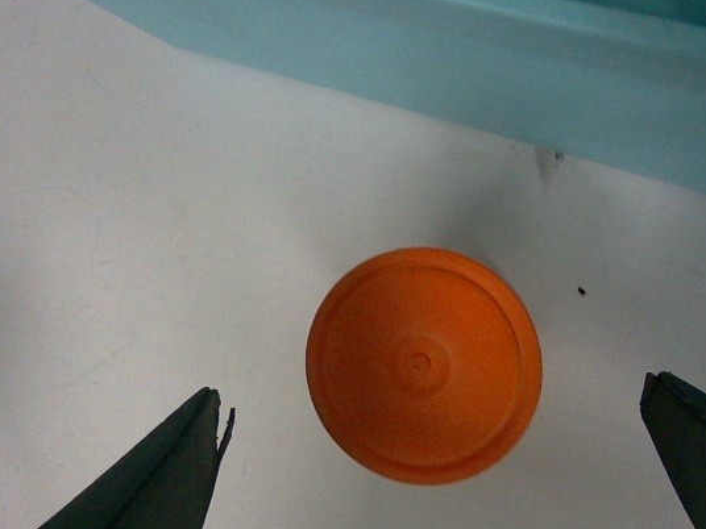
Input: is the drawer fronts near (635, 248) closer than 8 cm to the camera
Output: I can't tell, because I don't see any drawer fronts.
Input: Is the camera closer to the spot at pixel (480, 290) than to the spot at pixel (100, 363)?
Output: yes
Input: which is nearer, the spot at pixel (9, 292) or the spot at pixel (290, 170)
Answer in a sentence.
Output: Between the spot at pixel (9, 292) and the spot at pixel (290, 170), the one more in the foreground is the spot at pixel (290, 170).
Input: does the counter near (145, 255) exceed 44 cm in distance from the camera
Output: no
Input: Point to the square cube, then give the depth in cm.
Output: No square cube in view, so I can't say.
